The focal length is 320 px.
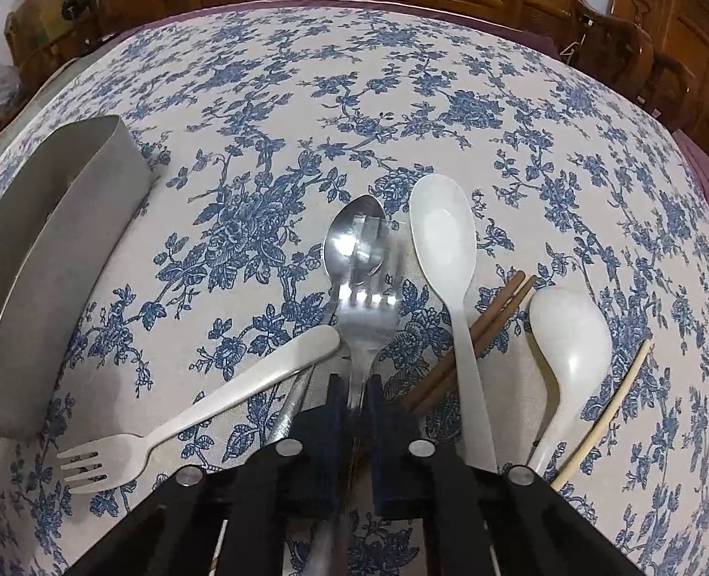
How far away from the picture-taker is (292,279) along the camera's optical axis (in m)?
0.149

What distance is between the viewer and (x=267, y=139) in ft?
0.637

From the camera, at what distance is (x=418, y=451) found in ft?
0.248

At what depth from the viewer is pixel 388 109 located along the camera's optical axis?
21.3 centimetres

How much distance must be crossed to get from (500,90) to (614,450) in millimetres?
301

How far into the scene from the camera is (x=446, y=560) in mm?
41

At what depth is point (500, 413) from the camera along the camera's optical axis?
0.401 ft

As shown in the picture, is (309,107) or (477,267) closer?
(477,267)

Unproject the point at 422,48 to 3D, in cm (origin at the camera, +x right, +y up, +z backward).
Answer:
(7.3, 26.4, -27.7)

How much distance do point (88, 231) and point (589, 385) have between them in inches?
10.41

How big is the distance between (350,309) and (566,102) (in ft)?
1.103

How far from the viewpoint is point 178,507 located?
0.165 ft

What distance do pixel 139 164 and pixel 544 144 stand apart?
0.291 meters

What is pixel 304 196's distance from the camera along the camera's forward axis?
0.172 metres

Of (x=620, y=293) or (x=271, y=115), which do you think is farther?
(x=271, y=115)

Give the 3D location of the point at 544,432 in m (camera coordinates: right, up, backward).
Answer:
(0.087, -0.064, -0.118)

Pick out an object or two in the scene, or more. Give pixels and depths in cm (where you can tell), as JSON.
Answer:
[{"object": "white soup spoon", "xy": [571, 346], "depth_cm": 11.7}, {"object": "grey metal tray", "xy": [37, 268]}, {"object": "metal fork", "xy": [369, 320], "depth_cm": 13.5}, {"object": "pale chopstick", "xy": [613, 409], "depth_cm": 11.6}, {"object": "white fork", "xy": [189, 414], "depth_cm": 11.9}, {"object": "metal spoon", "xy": [351, 247], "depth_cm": 14.6}]

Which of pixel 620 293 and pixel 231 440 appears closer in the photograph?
pixel 231 440
